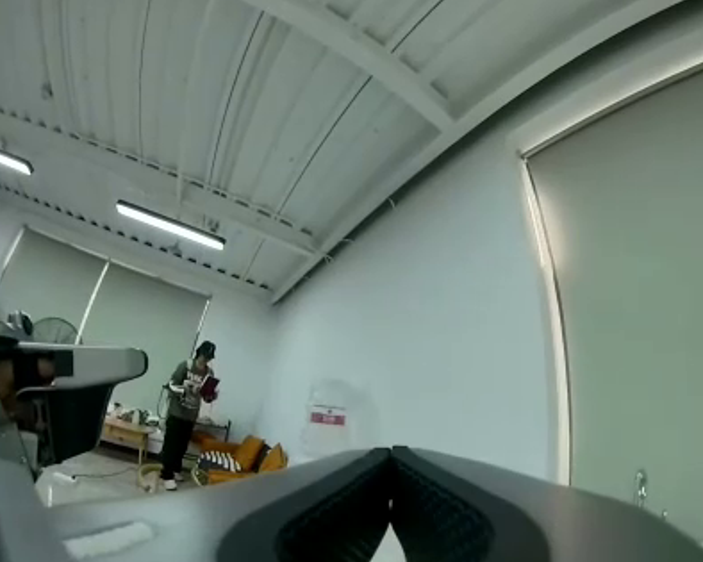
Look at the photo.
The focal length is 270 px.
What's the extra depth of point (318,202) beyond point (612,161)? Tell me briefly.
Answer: Roughly 1.70 m farther from the camera.
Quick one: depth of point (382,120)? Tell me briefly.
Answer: 1.70 m from the camera.
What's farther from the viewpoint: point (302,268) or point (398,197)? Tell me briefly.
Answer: Point (302,268) is deeper.
